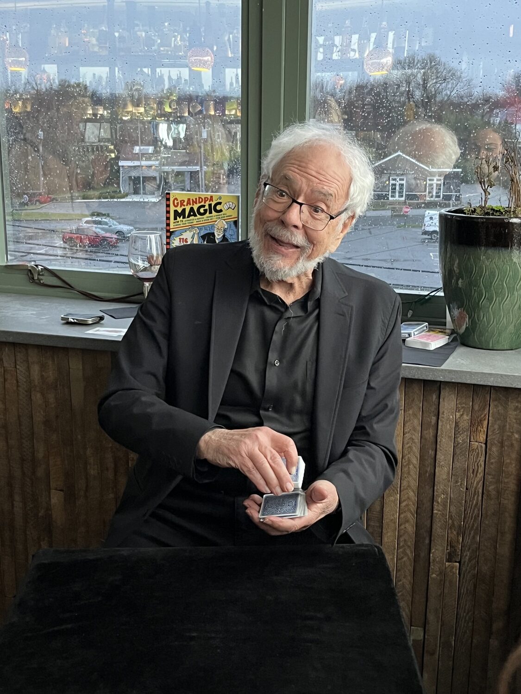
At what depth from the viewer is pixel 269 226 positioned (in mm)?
1828

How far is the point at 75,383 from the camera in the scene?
227 centimetres

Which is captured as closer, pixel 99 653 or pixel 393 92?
pixel 99 653

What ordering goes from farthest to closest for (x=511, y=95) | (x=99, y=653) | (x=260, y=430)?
1. (x=511, y=95)
2. (x=260, y=430)
3. (x=99, y=653)

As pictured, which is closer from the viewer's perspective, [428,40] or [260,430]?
[260,430]

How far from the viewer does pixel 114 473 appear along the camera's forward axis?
7.57ft

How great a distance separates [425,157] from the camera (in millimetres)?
2340

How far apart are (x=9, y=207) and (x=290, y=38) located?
4.04 feet

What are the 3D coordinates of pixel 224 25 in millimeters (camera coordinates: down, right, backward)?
(-1050, -118, -2441)

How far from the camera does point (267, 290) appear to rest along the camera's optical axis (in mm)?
1891

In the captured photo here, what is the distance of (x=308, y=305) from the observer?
1.87 meters

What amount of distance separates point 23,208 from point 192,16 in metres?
0.94

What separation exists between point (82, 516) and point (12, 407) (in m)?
0.41

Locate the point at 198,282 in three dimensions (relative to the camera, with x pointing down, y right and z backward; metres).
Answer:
(-0.16, -0.15, -1.87)

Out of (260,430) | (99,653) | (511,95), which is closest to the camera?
(99,653)

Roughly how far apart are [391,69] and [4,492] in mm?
1813

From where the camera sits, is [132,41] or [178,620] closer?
[178,620]

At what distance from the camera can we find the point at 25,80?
2.69 meters

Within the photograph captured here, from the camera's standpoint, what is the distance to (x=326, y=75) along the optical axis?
2375mm

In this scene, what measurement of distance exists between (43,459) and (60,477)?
0.08 meters

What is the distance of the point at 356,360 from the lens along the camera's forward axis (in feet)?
5.98

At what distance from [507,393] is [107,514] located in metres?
1.25

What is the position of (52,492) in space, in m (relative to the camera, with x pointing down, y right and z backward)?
(0.46, -0.66, -2.38)
